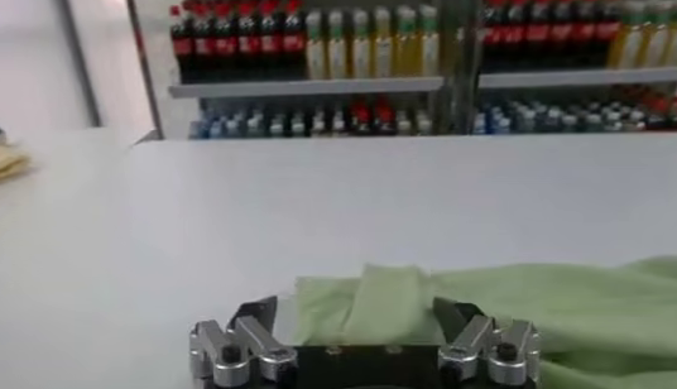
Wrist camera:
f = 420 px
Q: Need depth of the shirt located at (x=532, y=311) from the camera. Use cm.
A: Depth: 27.1cm.
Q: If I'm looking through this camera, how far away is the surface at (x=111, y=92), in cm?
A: 209.2cm or so.
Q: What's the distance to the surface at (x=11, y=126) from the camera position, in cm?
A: 209.4cm.
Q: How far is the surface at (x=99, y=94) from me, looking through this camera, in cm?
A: Roughly 209.0cm from the viewpoint.
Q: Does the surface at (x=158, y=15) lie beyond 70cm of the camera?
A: Yes
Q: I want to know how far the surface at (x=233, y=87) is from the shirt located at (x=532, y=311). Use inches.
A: Around 49.4in.
